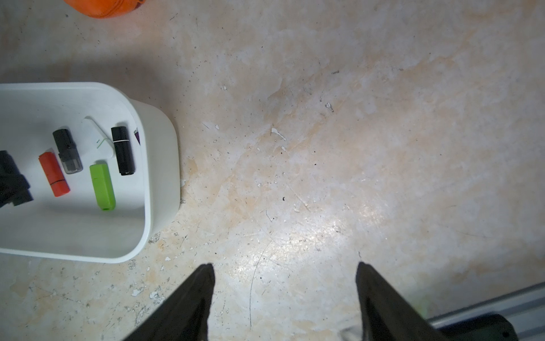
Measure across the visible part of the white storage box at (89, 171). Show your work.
True size ≈ 16.4 cm
Endpoints: (89, 82), (89, 261)
Size in the image = 261 - 82 = 179 px
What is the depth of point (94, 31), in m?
0.235
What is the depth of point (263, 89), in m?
0.218
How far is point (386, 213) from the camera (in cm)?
21.8
